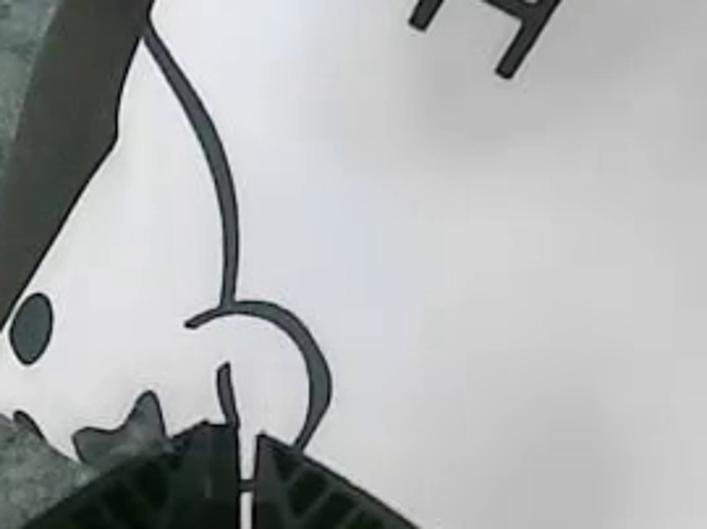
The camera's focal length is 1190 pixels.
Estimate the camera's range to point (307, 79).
164mm
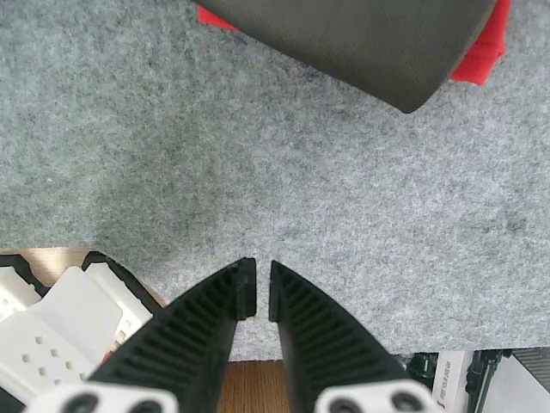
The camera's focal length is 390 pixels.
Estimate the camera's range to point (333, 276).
255mm
